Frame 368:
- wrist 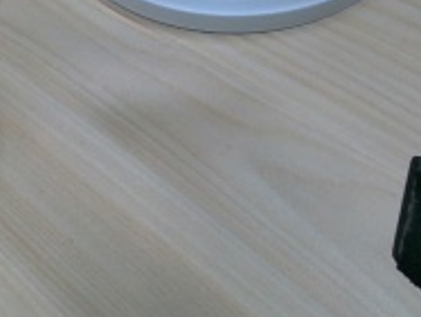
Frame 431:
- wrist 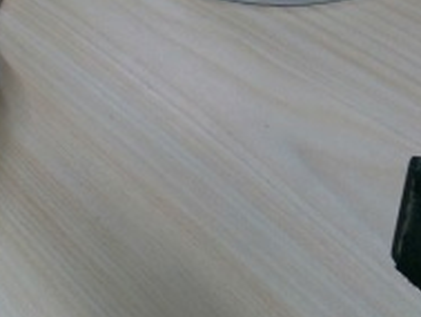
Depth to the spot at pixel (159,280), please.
0.187 meters

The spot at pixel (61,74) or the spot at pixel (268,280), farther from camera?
The spot at pixel (61,74)

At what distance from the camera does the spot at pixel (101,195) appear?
0.200 meters

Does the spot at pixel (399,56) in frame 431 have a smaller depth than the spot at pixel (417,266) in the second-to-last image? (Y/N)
N

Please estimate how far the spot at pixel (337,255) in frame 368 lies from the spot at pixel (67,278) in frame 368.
0.109 meters

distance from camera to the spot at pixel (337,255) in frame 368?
0.208 meters

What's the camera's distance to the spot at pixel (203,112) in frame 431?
0.218 meters

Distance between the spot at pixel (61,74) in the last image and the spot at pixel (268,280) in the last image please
0.130 meters

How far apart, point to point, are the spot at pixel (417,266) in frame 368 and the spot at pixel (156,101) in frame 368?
0.161 meters

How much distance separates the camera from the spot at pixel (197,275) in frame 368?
0.200 meters

